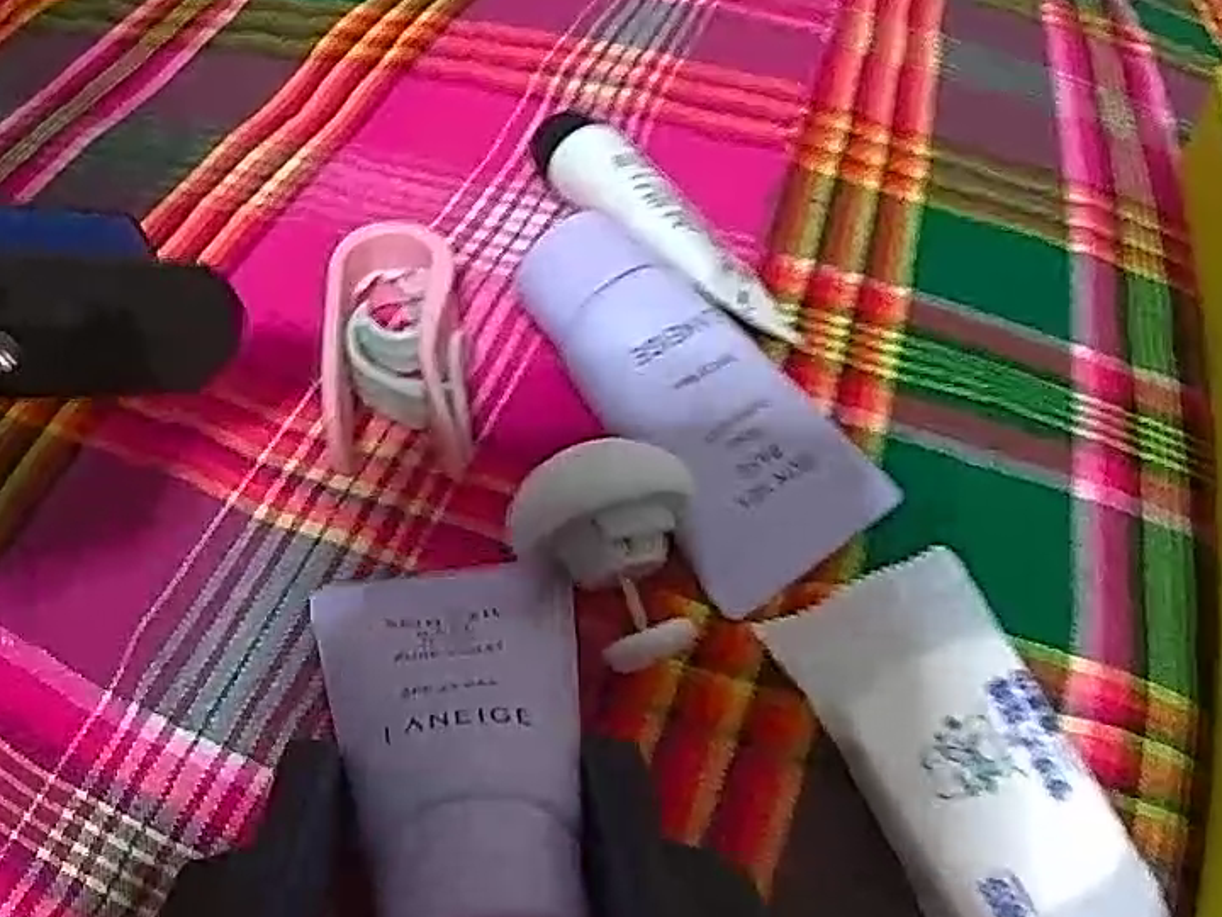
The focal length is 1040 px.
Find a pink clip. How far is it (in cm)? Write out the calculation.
Pixel: (391, 325)
Edge pixels: (323, 347), (462, 347)
Size in pixels = 462 - 323 = 139 px
Actual size: about 2.3 cm
Distance = focal length * actual size / size in pixels = 1040 * 2.3 / 139 = 17.2 cm
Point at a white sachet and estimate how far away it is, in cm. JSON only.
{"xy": [1032, 885], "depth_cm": 11.4}
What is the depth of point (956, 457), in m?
0.167
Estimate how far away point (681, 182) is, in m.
0.218
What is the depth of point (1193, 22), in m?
0.290
